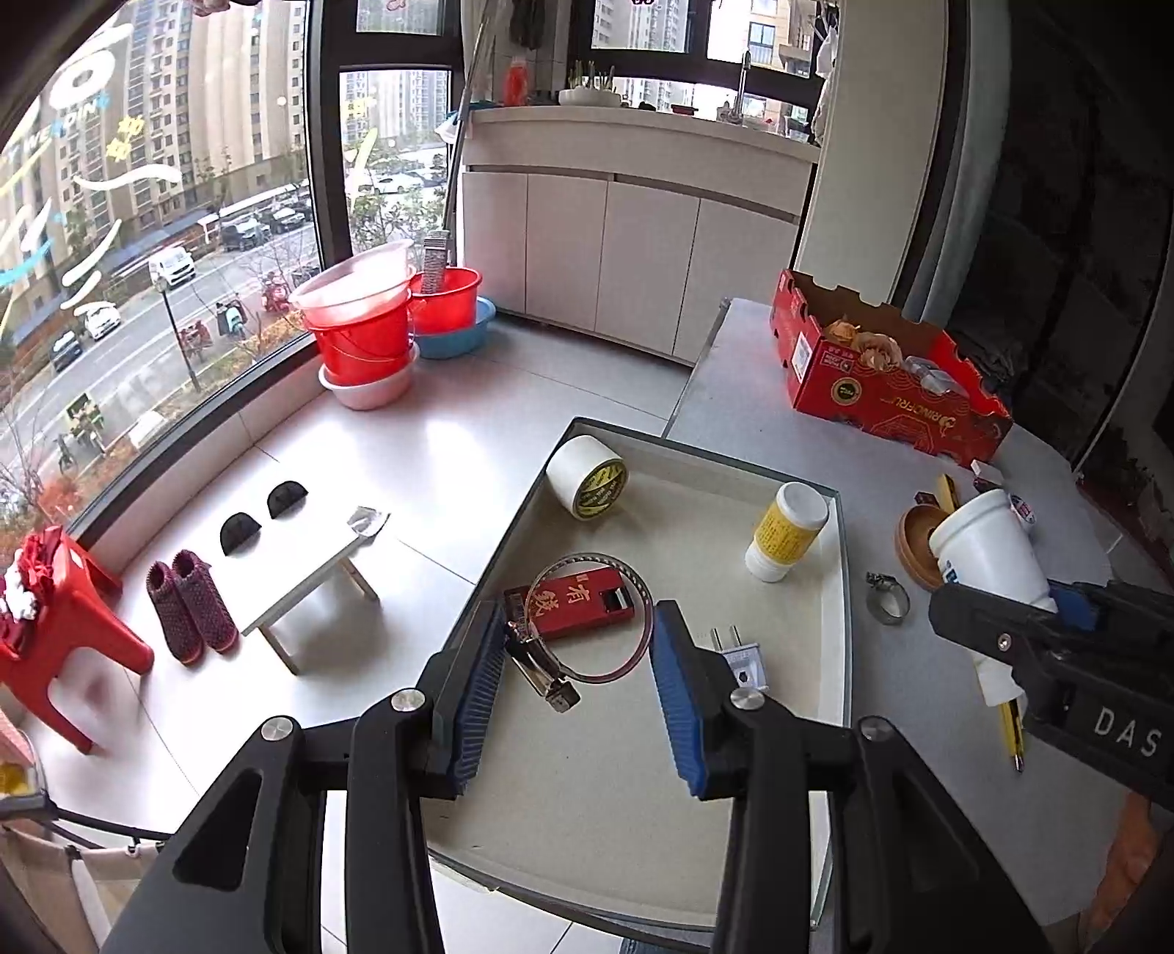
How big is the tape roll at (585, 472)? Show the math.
True span ~ 4.4 cm
Edge pixels: (560, 501), (611, 450)
Span in the image = sqrt((611 - 560)**2 + (501 - 450)**2) = 72 px
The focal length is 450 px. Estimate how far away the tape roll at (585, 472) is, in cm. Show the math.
Distance from the camera = focal length * true span / span in the image = 450 * 4.4 / 72 = 27.5 cm
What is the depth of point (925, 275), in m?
0.721
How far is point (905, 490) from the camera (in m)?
0.360
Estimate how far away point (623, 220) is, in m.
1.164
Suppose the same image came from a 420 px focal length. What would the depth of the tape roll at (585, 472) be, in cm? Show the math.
Distance from the camera = focal length * true span / span in the image = 420 * 4.4 / 72 = 25.7 cm
